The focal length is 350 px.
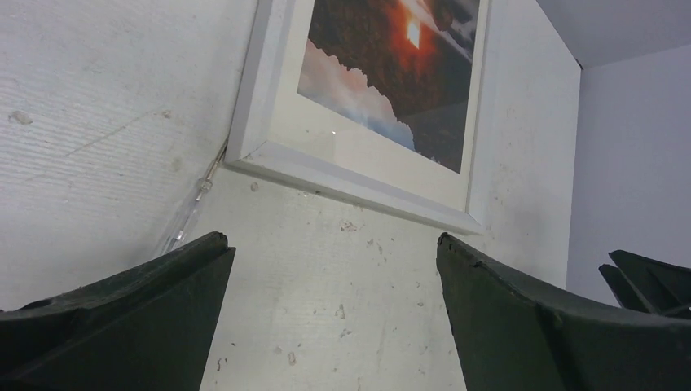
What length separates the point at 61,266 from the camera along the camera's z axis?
0.192 metres

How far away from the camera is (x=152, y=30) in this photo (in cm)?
22.2

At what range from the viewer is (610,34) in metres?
0.727

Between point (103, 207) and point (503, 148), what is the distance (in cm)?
52.0

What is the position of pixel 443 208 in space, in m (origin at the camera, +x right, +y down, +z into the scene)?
(0.120, 0.010, 0.422)

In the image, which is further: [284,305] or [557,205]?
[557,205]

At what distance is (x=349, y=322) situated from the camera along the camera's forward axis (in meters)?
0.334

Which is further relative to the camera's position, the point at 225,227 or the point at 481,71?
the point at 481,71

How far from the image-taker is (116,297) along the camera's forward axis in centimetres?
7.9

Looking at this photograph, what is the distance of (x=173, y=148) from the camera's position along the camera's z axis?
230 mm

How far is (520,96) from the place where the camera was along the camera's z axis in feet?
1.913

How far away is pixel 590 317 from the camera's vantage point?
63 mm

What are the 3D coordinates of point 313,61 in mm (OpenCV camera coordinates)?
(-26, -119, 302)

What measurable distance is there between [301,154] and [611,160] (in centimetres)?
78.9

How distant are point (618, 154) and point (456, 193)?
56.1cm

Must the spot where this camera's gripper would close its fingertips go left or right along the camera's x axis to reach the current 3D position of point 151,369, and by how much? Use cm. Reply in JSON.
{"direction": "left", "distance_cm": 4.4}

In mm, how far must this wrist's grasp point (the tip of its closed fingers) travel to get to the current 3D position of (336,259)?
177

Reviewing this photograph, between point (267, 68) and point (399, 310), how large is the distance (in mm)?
274

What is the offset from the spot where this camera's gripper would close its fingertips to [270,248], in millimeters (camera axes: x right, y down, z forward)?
(-52, 21, 129)

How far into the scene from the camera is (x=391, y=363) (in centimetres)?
37.2

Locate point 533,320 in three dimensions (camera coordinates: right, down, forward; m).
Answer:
(0.039, 0.025, 0.072)

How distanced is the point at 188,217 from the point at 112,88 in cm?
8.9

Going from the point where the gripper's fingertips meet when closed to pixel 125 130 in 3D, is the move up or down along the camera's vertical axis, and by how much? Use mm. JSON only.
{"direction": "up", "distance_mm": 59}

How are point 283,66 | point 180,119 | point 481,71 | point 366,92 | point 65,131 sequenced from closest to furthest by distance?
1. point 65,131
2. point 180,119
3. point 283,66
4. point 366,92
5. point 481,71

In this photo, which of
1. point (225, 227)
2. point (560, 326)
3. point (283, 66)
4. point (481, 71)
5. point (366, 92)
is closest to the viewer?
point (560, 326)

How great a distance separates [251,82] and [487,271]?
0.221 m

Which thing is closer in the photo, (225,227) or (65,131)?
(65,131)
